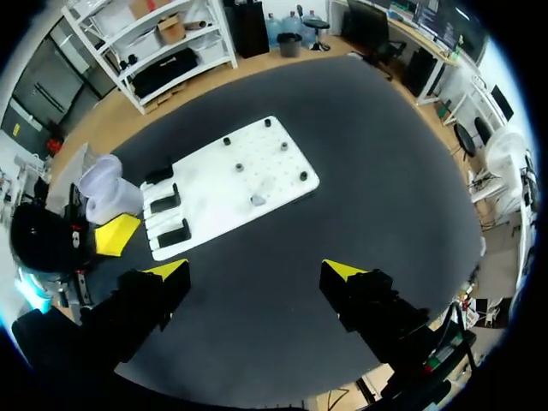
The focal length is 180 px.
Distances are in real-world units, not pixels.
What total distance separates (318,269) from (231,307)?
0.136 metres

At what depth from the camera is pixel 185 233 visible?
23.9 cm

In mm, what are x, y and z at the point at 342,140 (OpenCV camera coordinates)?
(142, -104, 285)

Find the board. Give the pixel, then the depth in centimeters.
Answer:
(214, 176), 28.7 centimeters

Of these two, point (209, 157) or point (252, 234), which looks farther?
point (209, 157)

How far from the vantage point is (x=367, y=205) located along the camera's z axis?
246mm

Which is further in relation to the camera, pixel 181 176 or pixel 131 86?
pixel 131 86

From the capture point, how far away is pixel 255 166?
28.3 centimetres

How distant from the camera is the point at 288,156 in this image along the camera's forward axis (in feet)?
0.924

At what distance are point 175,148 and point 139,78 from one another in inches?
73.24

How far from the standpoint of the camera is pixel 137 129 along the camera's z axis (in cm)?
145.3

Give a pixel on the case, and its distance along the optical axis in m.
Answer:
(106, 193), 0.087 m

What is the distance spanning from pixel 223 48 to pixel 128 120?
1353 mm

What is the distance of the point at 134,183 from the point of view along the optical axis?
0.318m

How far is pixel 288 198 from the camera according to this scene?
261mm

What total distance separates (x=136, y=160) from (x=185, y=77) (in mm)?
1652

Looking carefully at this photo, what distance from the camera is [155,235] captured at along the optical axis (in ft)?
0.880

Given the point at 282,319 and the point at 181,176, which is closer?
the point at 282,319

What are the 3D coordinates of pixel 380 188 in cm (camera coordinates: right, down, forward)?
(19.3, -1.8, 25.1)

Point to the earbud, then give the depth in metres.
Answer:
(257, 201), 0.234 metres
